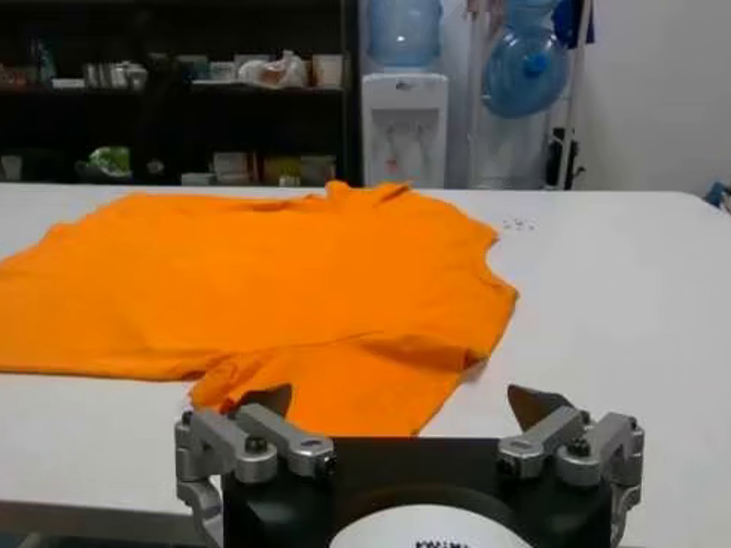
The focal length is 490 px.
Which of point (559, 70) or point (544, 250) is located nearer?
point (544, 250)

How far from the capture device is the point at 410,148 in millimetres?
1766

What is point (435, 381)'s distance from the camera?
336 mm

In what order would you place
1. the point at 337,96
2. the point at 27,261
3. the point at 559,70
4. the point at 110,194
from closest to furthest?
1. the point at 27,261
2. the point at 110,194
3. the point at 559,70
4. the point at 337,96

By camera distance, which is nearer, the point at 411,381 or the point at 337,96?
the point at 411,381

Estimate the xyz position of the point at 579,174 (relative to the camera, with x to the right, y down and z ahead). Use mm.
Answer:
(937, -432, 2101)

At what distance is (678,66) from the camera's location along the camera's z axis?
6.196 ft

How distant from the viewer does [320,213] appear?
0.66m

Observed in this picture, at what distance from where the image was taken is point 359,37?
1.86 metres

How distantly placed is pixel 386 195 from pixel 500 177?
1548 mm

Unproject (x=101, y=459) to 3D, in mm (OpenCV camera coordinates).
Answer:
(-154, 109, 287)

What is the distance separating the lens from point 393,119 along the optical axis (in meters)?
1.71

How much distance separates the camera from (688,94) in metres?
1.93

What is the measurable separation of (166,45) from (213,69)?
29.3cm

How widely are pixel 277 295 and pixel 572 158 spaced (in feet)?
5.73

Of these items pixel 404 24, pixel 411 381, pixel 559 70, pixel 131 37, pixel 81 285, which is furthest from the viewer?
pixel 404 24

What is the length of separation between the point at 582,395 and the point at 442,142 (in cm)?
152.3

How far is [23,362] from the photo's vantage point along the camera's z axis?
36.8 cm

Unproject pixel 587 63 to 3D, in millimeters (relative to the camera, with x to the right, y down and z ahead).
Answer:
(887, -842, 1917)

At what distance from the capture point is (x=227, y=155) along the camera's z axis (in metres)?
2.07

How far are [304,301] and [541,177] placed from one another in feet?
6.22

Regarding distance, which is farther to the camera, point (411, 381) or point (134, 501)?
point (411, 381)

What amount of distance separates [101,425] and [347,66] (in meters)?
1.69
